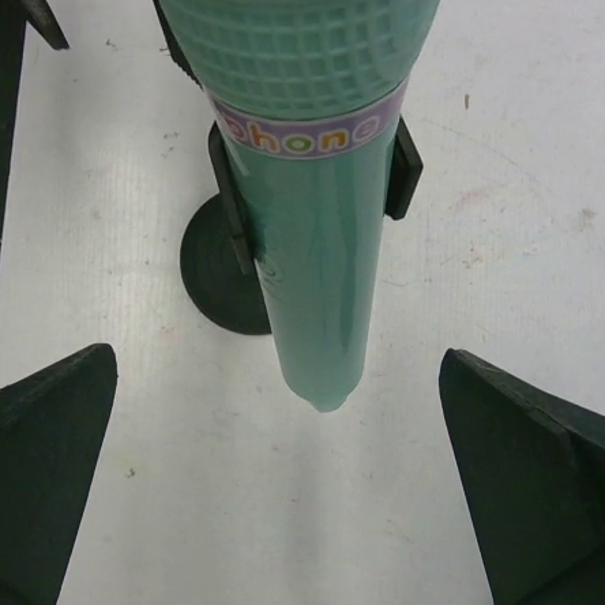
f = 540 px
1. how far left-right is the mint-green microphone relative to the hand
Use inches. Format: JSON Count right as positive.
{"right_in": 0.2}
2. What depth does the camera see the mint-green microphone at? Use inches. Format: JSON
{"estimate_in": 2.9}
